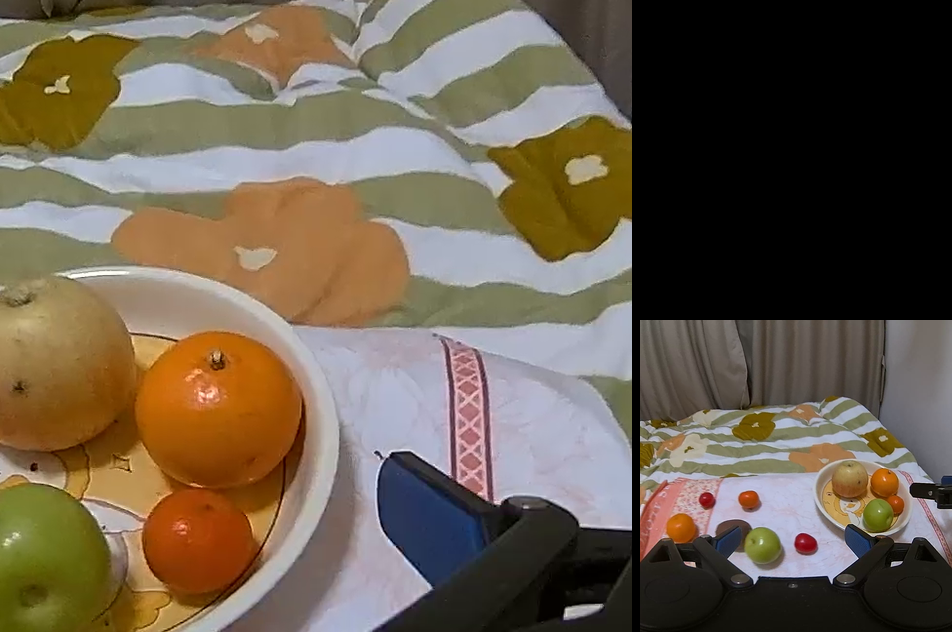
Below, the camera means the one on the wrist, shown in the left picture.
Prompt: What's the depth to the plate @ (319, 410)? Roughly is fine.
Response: 27 cm.

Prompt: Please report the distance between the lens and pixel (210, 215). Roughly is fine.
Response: 73 cm.

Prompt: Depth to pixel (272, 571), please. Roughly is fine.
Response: 22 cm.

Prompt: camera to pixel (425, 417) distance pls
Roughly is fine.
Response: 31 cm.

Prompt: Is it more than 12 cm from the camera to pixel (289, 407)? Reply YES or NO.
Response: YES.

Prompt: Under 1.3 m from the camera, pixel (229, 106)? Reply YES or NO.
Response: YES.

